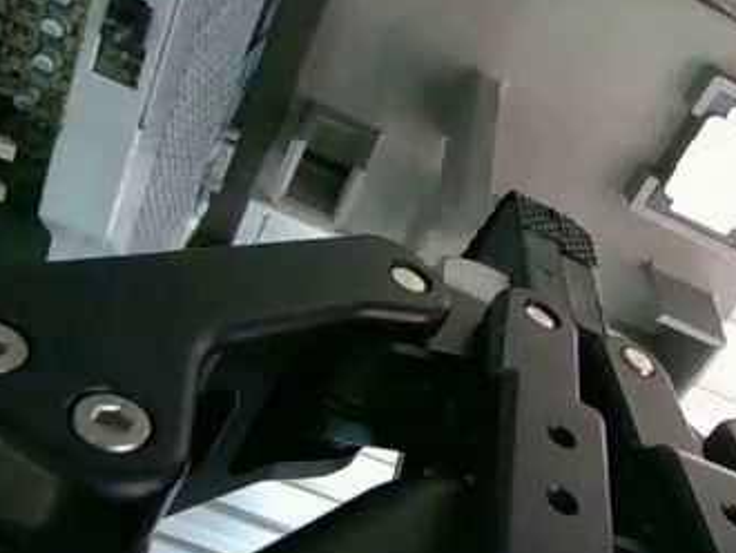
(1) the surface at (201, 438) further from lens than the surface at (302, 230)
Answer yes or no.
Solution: No
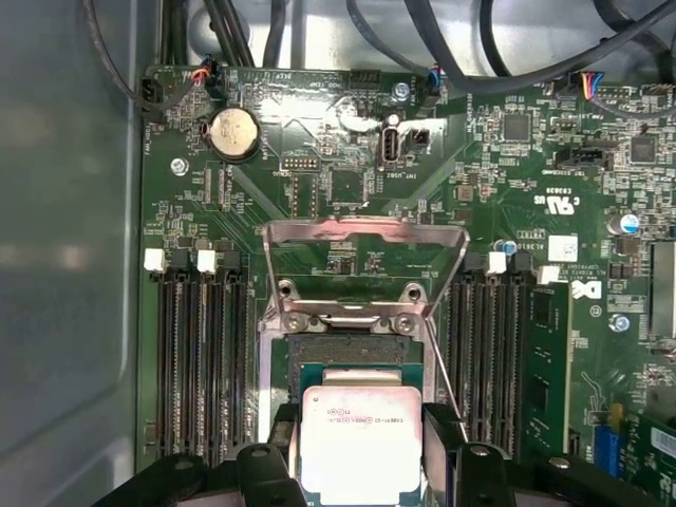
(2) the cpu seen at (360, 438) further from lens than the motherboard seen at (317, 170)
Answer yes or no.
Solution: No
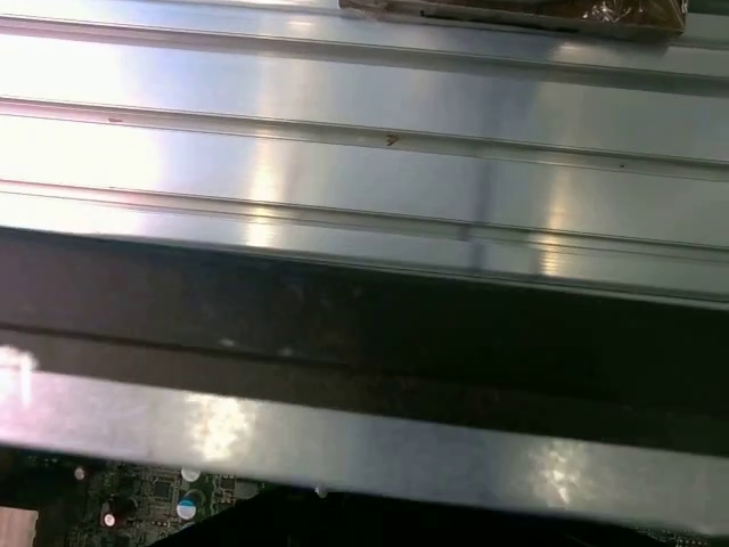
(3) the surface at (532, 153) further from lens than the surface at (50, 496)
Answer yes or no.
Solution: Yes
